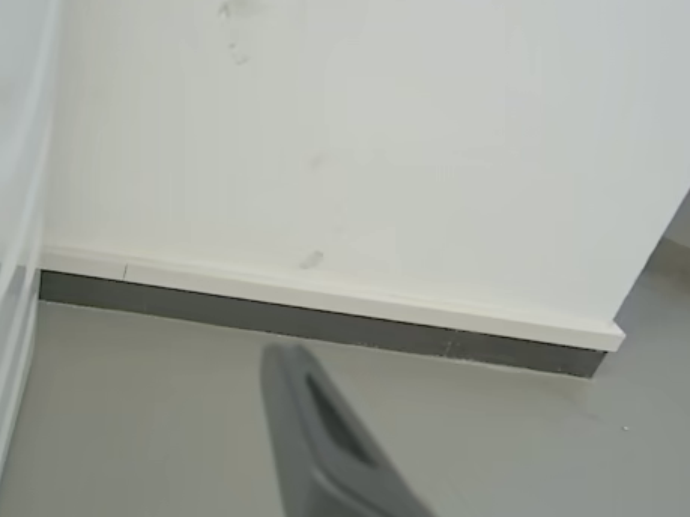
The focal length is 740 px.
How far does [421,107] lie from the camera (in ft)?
2.76

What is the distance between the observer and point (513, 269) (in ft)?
3.12

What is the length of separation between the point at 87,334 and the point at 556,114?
552 millimetres

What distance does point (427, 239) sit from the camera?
2.999ft

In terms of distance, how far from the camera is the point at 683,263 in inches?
53.18

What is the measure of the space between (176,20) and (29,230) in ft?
0.94

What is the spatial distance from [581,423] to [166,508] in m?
0.52

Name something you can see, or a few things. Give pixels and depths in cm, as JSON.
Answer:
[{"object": "white wall", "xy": [348, 59], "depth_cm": 80.6}]

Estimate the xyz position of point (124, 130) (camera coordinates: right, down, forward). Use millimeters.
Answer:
(-237, -145, 799)

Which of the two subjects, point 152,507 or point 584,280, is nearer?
point 152,507

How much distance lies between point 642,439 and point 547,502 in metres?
0.20

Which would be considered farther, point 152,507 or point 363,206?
point 363,206

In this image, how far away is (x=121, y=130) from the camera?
798 mm

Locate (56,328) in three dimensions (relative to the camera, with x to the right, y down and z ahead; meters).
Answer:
(-0.332, 0.079, 0.824)

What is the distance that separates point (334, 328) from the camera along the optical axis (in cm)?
94.1

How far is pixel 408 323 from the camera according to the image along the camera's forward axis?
3.105 feet

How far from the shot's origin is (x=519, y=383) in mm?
984

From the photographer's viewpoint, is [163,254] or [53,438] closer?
[53,438]
